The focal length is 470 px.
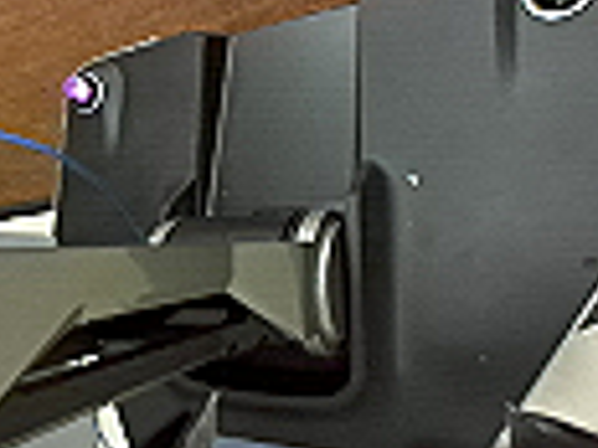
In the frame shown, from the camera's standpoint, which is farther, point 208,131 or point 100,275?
point 208,131

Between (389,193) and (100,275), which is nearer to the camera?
(100,275)

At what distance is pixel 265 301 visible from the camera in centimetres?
30.8

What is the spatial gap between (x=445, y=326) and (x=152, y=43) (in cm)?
47.5

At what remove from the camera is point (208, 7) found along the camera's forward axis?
80.9 cm

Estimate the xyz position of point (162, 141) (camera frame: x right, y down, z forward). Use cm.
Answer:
(-16.2, -9.8, 55.4)

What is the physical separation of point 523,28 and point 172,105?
0.376 m

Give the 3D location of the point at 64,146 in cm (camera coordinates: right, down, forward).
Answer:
(-31.4, -10.4, 62.2)

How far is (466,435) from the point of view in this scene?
1.223ft

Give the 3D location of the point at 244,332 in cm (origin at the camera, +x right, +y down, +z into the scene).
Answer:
(-3.5, 7.1, 30.5)

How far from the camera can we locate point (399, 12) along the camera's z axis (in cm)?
44.2

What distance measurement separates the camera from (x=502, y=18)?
15.84 inches

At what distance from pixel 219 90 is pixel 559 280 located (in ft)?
1.356

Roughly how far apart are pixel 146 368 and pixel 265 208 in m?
0.301

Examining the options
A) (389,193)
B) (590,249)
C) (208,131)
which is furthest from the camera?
(208,131)

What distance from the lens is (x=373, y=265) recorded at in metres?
0.412

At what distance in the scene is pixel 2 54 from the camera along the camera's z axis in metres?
0.978

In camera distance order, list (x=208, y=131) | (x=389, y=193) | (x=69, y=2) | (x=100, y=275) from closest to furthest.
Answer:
(x=100, y=275) → (x=389, y=193) → (x=208, y=131) → (x=69, y=2)

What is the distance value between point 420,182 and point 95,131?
42.2 centimetres

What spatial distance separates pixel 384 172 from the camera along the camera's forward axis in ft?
1.385

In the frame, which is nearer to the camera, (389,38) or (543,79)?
(543,79)

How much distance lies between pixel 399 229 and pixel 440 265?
46mm

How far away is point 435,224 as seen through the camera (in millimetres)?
400
